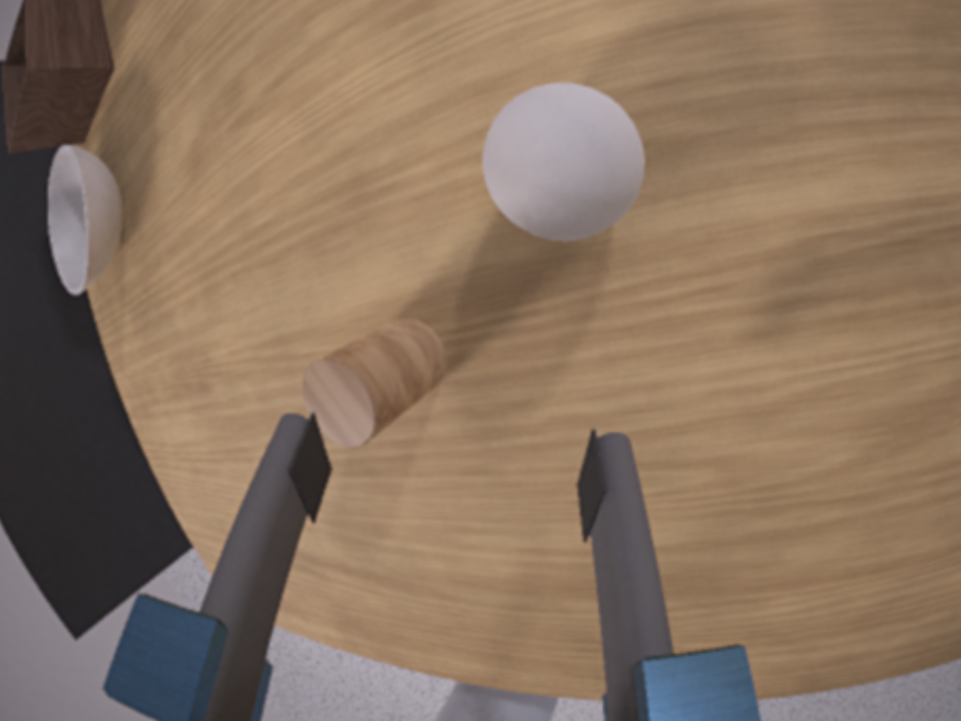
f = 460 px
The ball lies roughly 7.7 cm from the fingertips.
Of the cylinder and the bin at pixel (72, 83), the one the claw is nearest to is the cylinder.
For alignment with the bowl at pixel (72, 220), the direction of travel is left.
